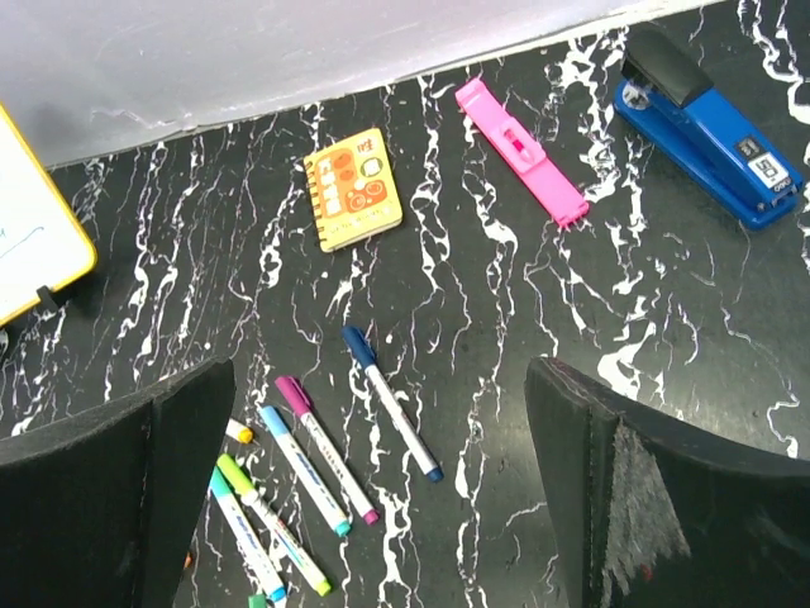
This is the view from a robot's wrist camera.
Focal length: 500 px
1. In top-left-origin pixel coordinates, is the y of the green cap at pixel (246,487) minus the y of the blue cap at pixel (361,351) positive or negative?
positive
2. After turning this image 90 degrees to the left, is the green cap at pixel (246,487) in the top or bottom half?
bottom
